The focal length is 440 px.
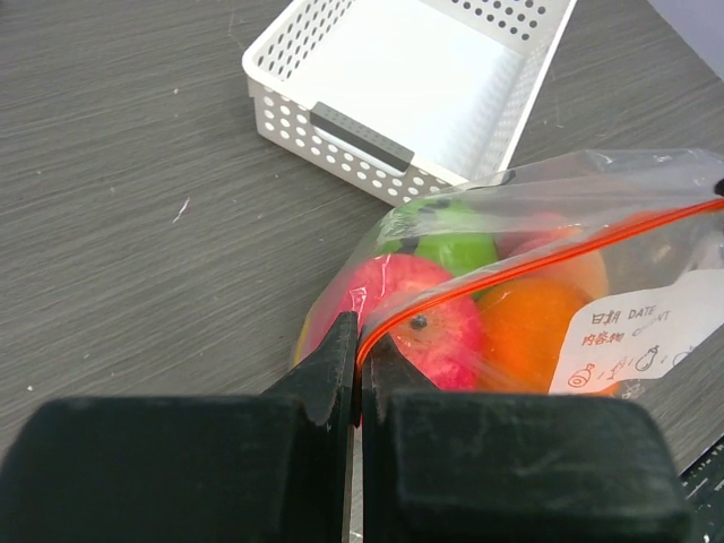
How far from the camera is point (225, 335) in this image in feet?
1.057

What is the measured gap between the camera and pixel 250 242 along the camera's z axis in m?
0.354

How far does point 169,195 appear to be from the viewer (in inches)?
14.00

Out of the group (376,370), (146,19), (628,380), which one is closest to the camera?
(376,370)

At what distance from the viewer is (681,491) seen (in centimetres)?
3.0

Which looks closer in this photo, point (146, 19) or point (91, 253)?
point (91, 253)

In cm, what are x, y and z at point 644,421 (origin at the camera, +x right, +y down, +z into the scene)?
(2.1, 1.1, 3.3)

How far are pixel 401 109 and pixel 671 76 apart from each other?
379mm

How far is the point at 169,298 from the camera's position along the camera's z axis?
0.325 meters

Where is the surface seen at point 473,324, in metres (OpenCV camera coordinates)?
(0.047, 0.021, 0.186)

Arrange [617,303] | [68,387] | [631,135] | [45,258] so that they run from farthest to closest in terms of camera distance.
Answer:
[631,135] > [45,258] > [68,387] > [617,303]

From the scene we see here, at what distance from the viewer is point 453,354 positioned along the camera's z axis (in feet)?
0.582

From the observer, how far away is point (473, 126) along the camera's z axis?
1.459 feet

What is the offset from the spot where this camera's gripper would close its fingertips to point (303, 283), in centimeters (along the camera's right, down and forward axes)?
(-4.4, -0.9, 20.0)

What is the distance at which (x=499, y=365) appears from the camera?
18.6cm

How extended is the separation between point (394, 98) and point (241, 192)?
0.596ft

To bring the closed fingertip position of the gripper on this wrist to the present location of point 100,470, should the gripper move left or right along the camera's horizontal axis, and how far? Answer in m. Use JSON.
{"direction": "left", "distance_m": 0.016}

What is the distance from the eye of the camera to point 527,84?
40.3 cm

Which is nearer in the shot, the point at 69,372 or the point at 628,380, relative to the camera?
the point at 628,380

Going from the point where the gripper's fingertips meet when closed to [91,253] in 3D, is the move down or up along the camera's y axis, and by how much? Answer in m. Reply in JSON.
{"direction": "up", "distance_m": 0.032}

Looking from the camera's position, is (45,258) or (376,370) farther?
(45,258)

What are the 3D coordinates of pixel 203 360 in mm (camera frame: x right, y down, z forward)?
(-112, 61, 313)

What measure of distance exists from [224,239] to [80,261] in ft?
0.338

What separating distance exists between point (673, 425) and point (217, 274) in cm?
39.2

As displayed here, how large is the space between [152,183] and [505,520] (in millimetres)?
383

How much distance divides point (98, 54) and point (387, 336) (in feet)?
1.386

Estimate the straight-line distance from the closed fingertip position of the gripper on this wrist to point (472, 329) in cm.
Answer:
6.1
